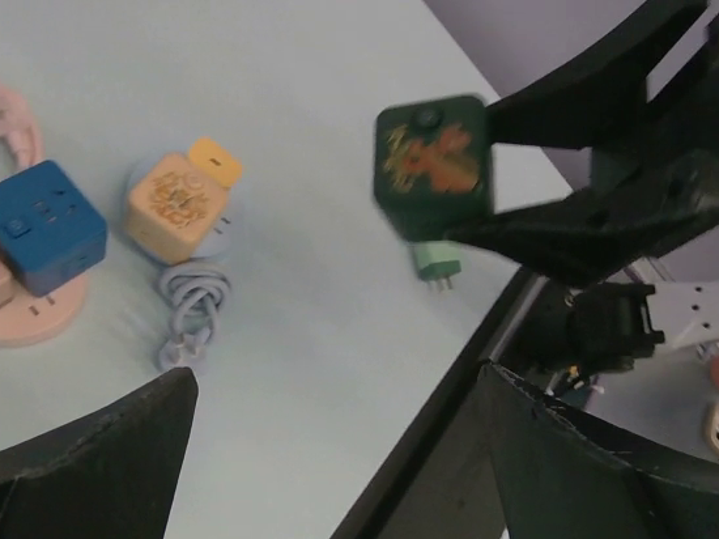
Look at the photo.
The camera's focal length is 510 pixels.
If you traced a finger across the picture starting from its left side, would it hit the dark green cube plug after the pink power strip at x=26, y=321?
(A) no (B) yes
B
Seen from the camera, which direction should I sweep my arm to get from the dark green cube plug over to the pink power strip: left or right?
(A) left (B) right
A
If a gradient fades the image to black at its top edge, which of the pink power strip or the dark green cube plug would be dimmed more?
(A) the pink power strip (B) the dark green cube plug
B
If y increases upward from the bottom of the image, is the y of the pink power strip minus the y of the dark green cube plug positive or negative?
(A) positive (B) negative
B
